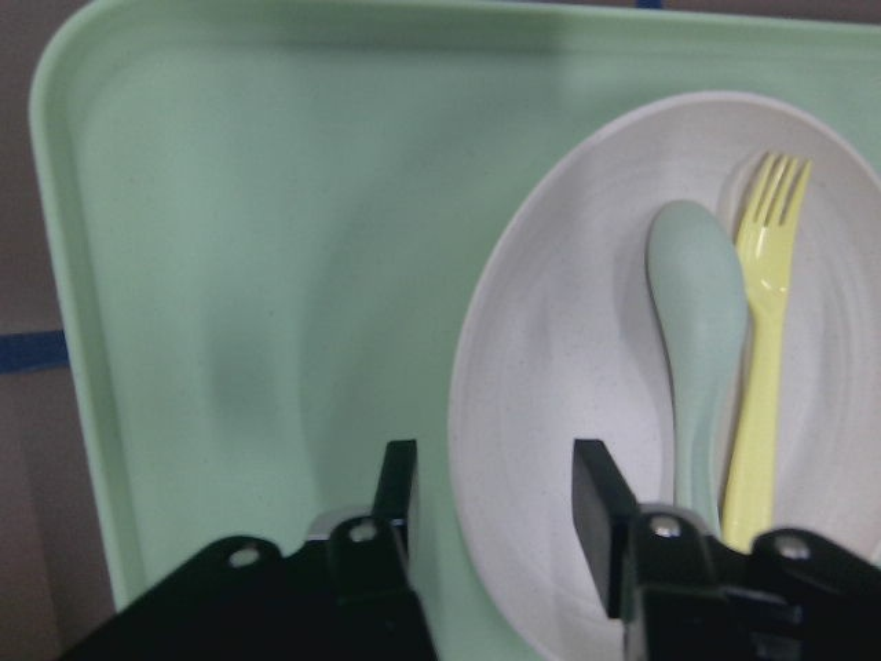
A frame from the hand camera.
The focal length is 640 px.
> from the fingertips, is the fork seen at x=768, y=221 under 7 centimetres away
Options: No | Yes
No
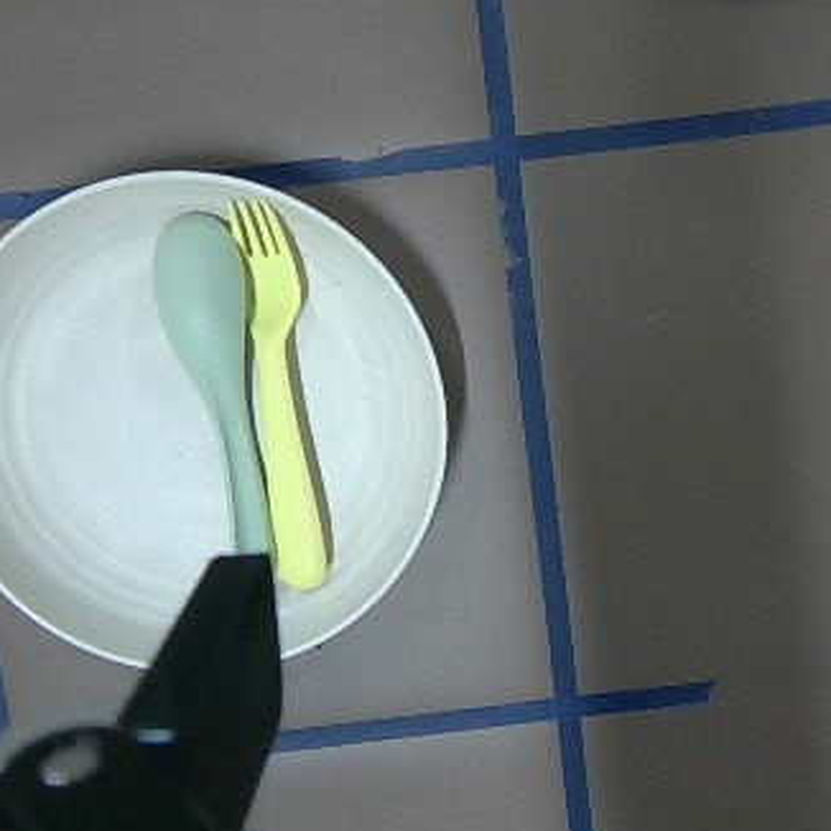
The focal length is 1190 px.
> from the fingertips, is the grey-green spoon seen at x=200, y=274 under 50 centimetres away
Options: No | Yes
Yes
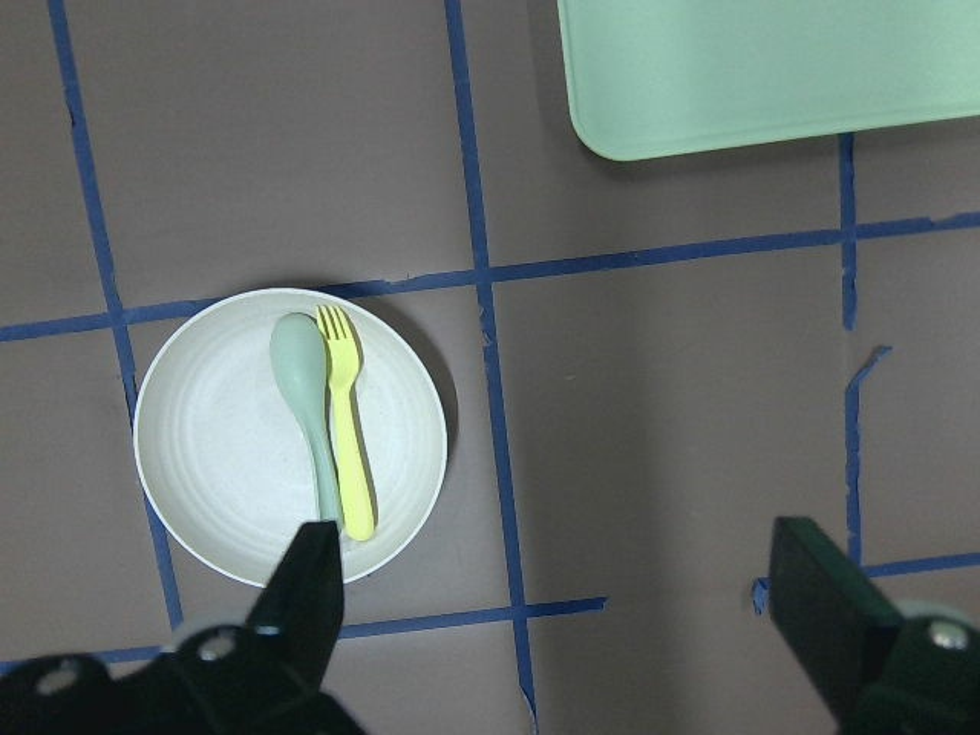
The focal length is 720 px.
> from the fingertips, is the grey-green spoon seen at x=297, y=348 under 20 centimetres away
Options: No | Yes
No
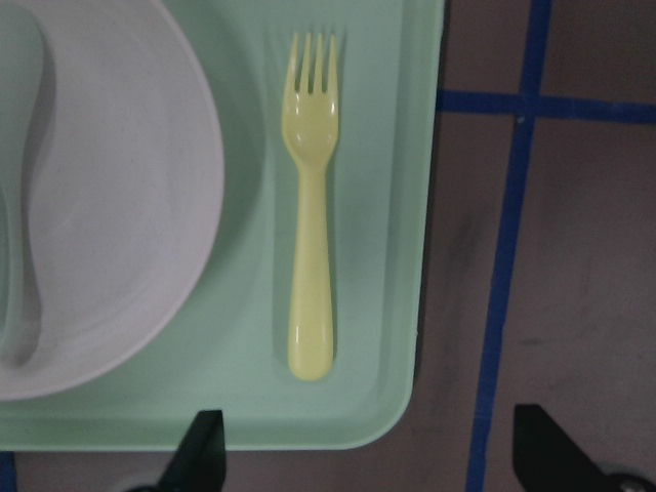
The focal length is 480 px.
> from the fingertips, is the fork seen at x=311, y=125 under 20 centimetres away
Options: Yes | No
Yes
